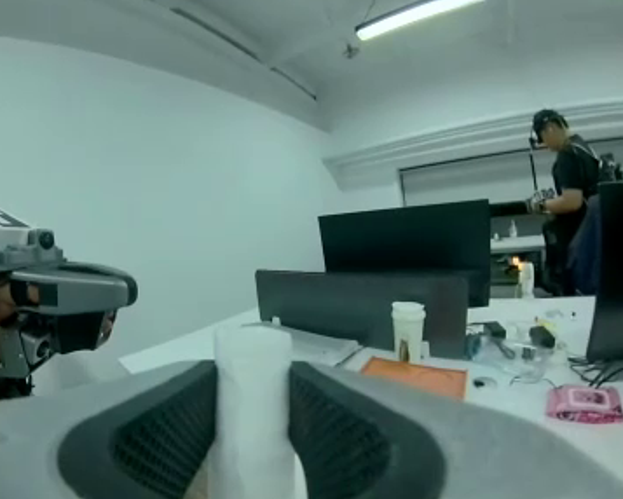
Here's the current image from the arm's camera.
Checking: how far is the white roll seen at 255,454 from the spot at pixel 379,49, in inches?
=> approx 161.9 in
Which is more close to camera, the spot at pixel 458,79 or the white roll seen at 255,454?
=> The closer one is the white roll seen at 255,454.
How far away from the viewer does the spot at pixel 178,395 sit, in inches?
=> Estimated at 3.0 in.
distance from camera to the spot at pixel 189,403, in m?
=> Its depth is about 0.082 m.
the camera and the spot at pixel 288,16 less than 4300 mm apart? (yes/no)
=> Yes
